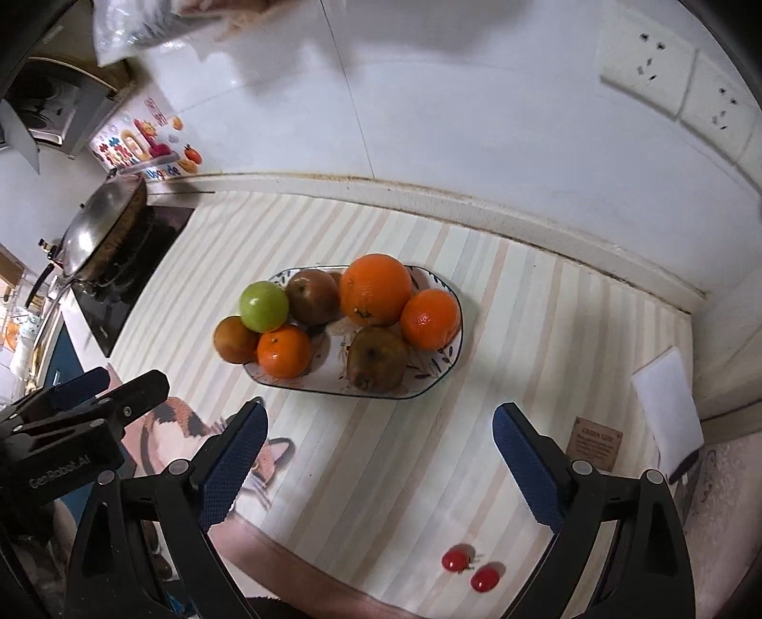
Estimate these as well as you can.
In image terms, the vertical direction the smaller orange near 429,321 must move to reach the dark stove near 155,228 is up.
the depth move for the smaller orange near 429,321 to reach the dark stove near 155,228, relative to the camera, is farther
Left/right direction to push the dark stove near 155,228 to the smaller orange near 429,321: right.
